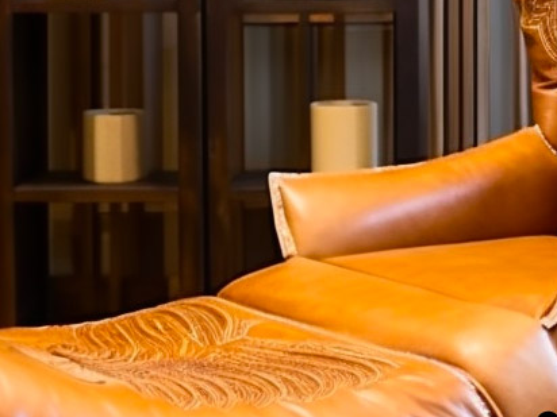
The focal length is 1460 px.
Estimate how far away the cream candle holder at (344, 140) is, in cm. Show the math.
Endpoints: (344, 99), (344, 172)
Real size: about 16.0 cm
Apparent size = 172 - 99 = 73 px
Distance = focal length * real size / apparent size = 1460 * 16.0 / 73 = 320.0 cm
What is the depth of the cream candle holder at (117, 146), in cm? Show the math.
Endpoints: (114, 108), (114, 184)
Real size: about 17.1 cm
Apparent size = 184 - 108 = 76 px
Distance = focal length * real size / apparent size = 1460 * 17.1 / 76 = 328.5 cm
